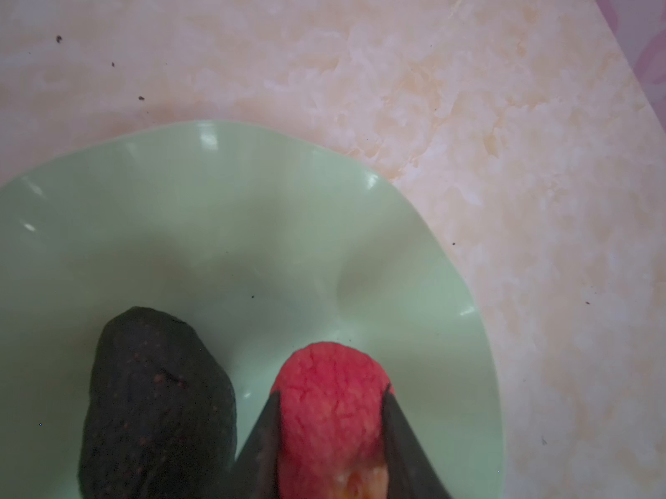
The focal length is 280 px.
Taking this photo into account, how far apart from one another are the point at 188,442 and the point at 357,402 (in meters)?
0.073

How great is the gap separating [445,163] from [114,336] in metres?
0.232

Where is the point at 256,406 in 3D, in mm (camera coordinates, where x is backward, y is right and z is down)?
(-153, -42, 80)

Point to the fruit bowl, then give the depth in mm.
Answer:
(208, 194), 127 mm

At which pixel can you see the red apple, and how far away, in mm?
(330, 415), 80 mm

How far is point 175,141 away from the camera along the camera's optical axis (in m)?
0.113

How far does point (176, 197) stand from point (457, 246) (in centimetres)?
18.7

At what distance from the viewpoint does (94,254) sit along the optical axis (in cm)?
12.1

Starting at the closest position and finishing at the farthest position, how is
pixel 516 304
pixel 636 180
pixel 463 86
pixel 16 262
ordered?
pixel 16 262 < pixel 516 304 < pixel 463 86 < pixel 636 180

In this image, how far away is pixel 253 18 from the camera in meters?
0.204

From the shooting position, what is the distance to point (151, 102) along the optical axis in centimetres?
17.4

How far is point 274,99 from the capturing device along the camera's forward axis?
0.643 ft

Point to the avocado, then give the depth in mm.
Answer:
(157, 402), 109 mm

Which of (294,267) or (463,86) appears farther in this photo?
(463,86)

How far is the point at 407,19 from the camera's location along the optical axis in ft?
0.796

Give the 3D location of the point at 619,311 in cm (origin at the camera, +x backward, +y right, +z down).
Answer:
(-24.4, 24.7, 5.0)

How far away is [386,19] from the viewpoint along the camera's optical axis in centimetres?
23.7

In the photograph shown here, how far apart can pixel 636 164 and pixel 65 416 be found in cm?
47.8

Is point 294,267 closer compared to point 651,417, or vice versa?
point 294,267

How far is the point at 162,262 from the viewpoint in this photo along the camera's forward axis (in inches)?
5.51
